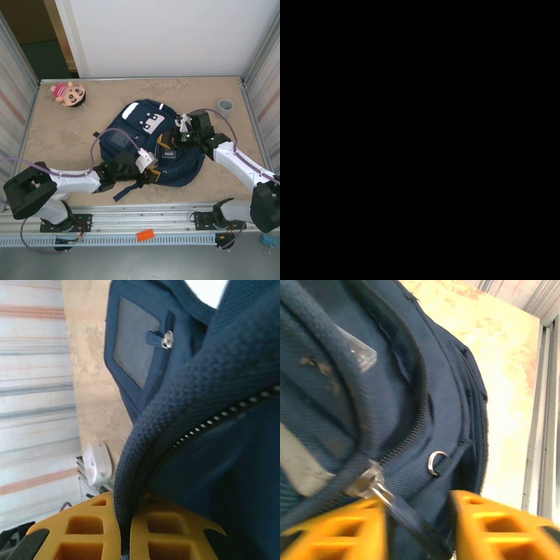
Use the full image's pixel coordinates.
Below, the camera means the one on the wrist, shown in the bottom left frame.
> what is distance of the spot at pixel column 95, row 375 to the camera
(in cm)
It's roughly 52.9 cm from the lens.
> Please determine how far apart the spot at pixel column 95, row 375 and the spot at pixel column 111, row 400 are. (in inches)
That's roughly 3.4 in.
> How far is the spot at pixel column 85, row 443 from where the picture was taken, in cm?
About 68.7 cm from the camera.
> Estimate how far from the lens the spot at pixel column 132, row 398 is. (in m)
Roughly 0.273 m from the viewpoint.
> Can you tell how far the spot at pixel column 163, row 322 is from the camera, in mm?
Roughly 196 mm.
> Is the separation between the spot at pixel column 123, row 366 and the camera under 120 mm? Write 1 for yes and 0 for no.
0
